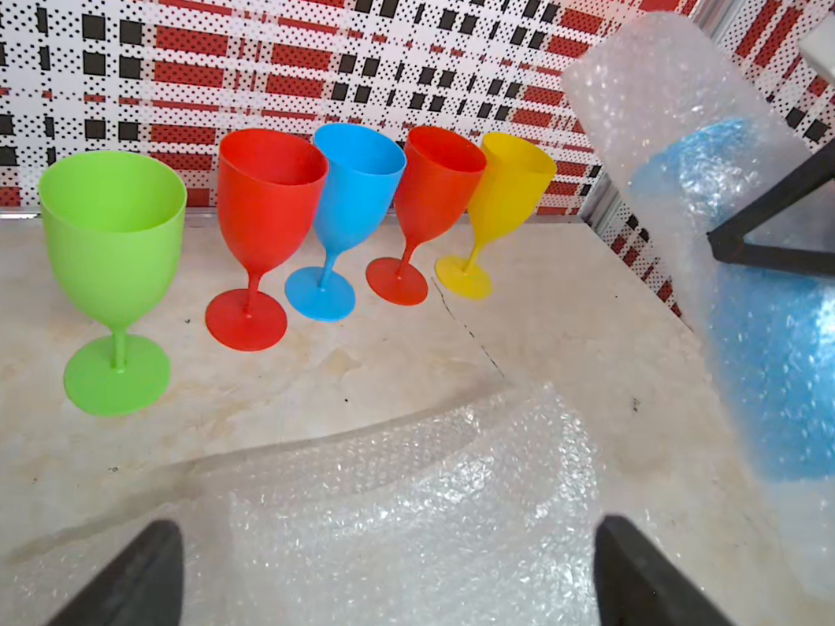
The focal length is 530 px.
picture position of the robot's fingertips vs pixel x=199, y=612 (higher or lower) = higher
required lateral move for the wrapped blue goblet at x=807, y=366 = right
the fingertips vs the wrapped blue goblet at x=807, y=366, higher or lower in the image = lower
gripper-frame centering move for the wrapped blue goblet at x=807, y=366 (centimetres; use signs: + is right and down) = (18.9, 6.4)
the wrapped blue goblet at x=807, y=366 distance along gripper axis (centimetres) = 12.6
